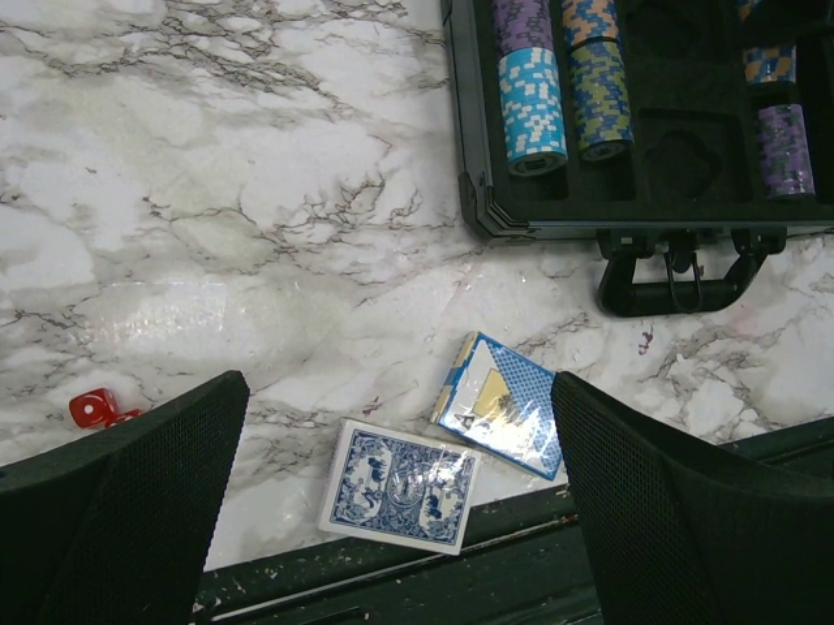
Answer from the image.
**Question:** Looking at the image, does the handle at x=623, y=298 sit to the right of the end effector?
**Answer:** Yep

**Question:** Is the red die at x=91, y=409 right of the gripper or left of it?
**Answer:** Left

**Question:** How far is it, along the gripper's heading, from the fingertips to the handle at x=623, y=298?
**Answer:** Approximately 16.4 centimetres

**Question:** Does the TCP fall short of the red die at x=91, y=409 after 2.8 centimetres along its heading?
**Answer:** Yep

